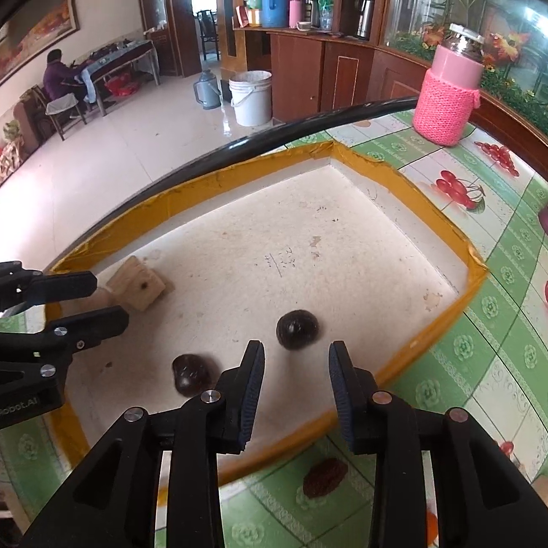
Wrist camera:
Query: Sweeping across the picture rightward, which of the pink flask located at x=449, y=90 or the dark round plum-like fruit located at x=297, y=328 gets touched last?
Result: The pink flask.
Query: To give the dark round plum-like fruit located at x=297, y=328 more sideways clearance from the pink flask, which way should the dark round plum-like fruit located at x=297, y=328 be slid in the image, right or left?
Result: Left.
